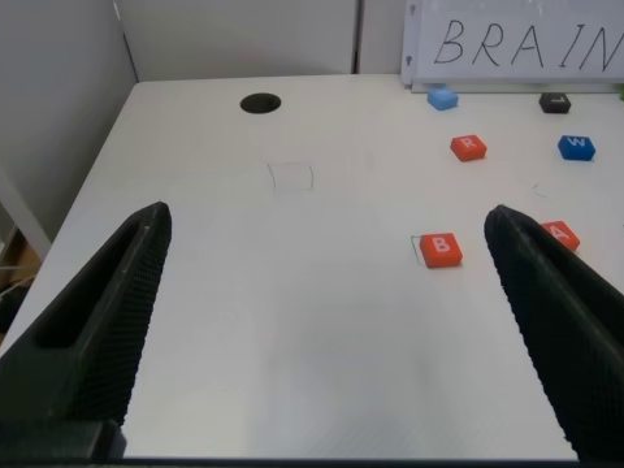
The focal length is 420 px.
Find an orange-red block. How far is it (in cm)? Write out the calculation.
Pixel: (469, 148)
Opposite edges: (451, 148), (486, 148)
Size in pixels = 486 - 451 = 35 px
Actual size: about 3.9 cm
Distance = focal length * actual size / size in pixels = 420 * 3.9 / 35 = 46.8 cm
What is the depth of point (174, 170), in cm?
49.6
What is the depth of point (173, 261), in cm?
39.6
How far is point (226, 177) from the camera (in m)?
0.485
